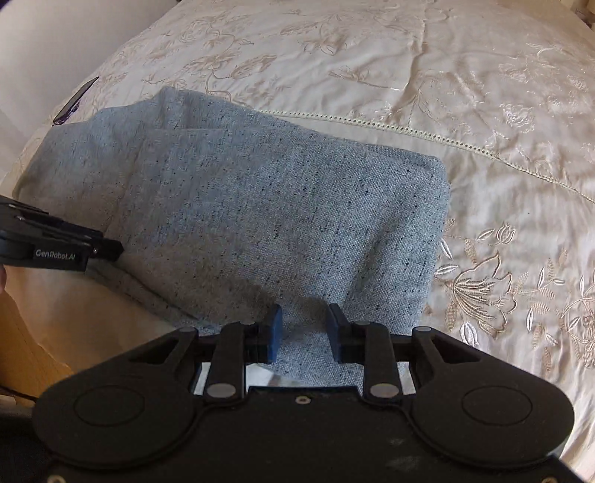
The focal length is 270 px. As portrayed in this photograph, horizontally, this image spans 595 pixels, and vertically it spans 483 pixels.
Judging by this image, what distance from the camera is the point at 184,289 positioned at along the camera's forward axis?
0.160 m

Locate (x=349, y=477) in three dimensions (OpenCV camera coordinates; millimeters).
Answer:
(8, 40, 34)

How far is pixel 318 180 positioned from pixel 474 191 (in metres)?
0.128

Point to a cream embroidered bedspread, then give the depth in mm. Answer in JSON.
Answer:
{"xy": [409, 74], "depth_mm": 260}

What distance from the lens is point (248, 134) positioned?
191 millimetres

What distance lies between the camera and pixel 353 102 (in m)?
0.247

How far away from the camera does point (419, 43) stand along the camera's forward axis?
0.956 feet

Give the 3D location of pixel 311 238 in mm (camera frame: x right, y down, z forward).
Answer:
(4, -2, 154)

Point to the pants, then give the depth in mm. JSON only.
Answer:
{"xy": [260, 208], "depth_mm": 168}

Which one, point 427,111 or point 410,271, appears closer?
point 410,271

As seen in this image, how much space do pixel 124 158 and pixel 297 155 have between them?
0.211 metres

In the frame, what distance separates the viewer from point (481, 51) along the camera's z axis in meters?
0.281

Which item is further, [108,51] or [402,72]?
[108,51]

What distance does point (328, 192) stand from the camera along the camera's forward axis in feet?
0.521

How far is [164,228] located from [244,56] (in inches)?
11.32

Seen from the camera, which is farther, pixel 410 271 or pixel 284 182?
pixel 284 182

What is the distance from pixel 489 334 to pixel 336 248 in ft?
0.379

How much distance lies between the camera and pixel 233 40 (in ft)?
1.168

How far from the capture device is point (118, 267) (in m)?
0.182
